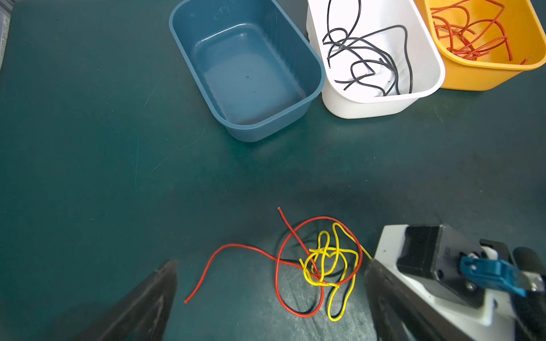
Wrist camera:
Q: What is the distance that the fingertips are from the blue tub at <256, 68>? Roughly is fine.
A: 13 in
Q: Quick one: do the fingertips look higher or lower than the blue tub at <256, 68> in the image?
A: lower
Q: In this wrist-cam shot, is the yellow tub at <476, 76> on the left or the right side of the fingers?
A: right
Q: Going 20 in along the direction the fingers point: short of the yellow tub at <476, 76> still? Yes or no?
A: no
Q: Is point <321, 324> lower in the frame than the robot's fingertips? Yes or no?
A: yes
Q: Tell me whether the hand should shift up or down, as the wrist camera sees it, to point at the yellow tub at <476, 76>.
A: up
